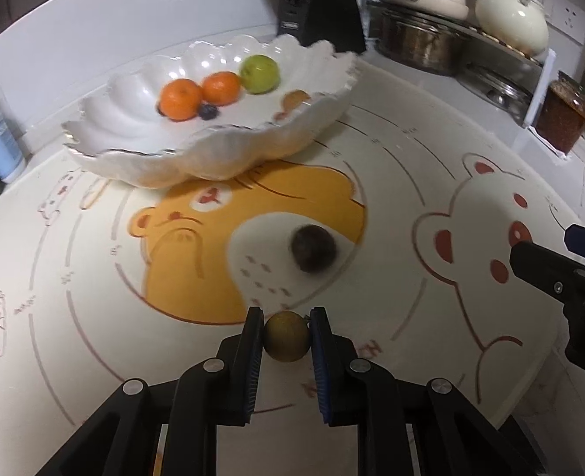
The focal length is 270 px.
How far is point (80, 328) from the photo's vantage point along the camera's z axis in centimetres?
12.9

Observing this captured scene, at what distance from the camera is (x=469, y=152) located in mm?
241

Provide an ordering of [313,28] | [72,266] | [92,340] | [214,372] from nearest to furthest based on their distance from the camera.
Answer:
[214,372], [92,340], [72,266], [313,28]

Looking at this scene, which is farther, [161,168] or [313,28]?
[313,28]

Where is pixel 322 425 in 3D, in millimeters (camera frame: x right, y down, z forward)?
(15, 88, 104)

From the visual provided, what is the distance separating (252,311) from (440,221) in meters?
0.15

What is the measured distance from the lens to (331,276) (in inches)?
6.04

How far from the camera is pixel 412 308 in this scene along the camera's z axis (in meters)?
0.14

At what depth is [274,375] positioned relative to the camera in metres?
0.12

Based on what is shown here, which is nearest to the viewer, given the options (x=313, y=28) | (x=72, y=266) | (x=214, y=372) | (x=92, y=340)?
(x=214, y=372)

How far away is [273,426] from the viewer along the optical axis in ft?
0.34

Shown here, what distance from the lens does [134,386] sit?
0.06 metres

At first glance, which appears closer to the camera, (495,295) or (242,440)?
(242,440)

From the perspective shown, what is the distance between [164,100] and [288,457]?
304mm

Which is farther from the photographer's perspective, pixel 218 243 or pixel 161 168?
pixel 218 243

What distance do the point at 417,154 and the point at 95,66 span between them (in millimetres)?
490

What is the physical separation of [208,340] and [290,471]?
0.08m

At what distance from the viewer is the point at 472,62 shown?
38.8 cm

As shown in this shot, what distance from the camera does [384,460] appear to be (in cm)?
3.9

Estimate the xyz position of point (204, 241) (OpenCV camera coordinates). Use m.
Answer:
(-0.057, 0.002, 0.169)

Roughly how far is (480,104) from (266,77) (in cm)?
37.3

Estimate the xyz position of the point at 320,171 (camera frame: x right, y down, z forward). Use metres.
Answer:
(0.022, -0.053, 0.209)

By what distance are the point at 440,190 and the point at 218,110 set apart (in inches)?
8.96
